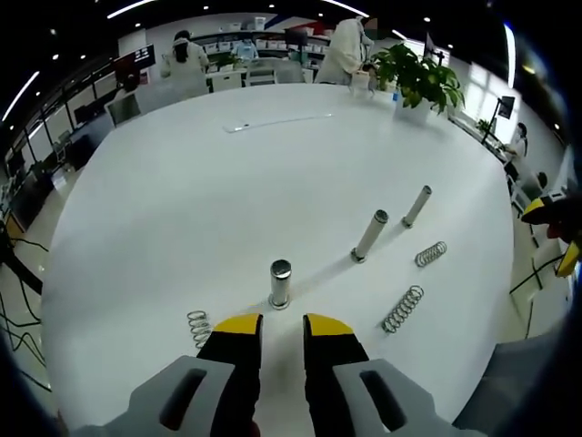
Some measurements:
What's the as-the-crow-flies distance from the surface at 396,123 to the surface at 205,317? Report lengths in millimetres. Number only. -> 713
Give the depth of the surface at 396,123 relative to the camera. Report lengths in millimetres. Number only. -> 504
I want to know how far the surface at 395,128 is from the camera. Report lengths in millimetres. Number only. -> 458
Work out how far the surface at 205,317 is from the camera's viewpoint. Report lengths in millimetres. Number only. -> 134
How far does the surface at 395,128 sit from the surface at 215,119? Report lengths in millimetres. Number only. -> 513
